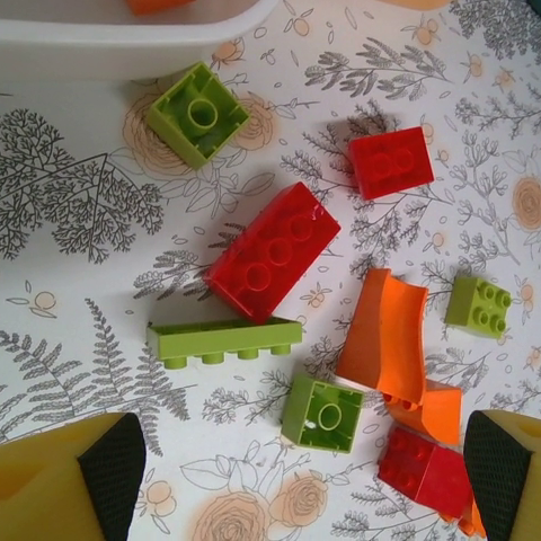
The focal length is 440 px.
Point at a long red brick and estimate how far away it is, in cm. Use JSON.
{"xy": [273, 250], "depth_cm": 20.4}
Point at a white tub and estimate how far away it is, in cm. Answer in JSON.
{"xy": [78, 45], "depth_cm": 13.4}
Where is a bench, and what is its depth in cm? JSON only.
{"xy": [33, 293], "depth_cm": 17.8}
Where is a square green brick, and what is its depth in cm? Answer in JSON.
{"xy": [198, 113], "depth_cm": 19.3}
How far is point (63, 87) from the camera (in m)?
0.18
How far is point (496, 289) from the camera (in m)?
0.28
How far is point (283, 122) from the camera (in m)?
0.23
